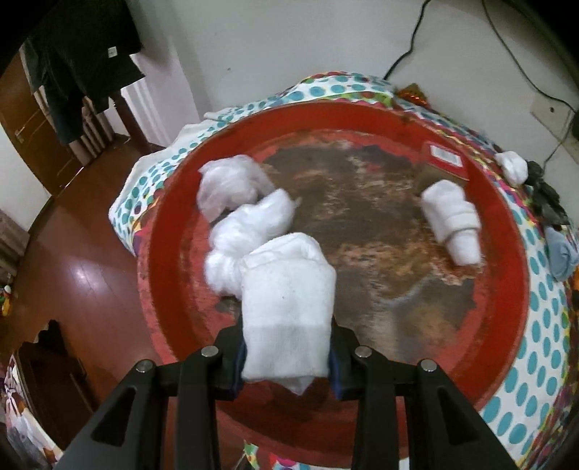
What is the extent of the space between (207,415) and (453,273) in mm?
189

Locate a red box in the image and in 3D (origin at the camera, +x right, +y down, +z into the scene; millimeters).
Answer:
[445, 158], at (144, -82, 150)

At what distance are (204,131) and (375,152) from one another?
50.7cm

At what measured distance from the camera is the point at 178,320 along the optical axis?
0.128 m

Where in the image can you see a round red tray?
[507,231]

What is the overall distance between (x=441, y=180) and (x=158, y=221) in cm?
23.3

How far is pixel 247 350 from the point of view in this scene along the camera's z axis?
0.079 m

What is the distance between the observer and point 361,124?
0.228 metres

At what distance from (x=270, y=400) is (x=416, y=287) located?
0.129 metres

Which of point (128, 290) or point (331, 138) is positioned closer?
point (331, 138)

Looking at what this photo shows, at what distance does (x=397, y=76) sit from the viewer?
11.29 inches

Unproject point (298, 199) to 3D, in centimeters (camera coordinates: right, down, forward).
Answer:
(1.0, -4.3, 19.0)

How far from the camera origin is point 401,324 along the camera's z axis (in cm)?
13.2

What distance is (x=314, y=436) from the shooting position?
8.6cm

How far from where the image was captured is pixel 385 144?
0.224 meters

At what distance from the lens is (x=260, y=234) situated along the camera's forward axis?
137mm

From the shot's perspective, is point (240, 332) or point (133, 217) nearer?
point (240, 332)

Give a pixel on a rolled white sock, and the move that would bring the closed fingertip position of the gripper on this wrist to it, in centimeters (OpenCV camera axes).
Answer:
(286, 285), offset (0.0, -2.0, -3.9)

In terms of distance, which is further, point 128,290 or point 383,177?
point 128,290

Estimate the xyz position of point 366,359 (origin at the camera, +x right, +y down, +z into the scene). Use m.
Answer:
(0.029, 0.040, 0.070)
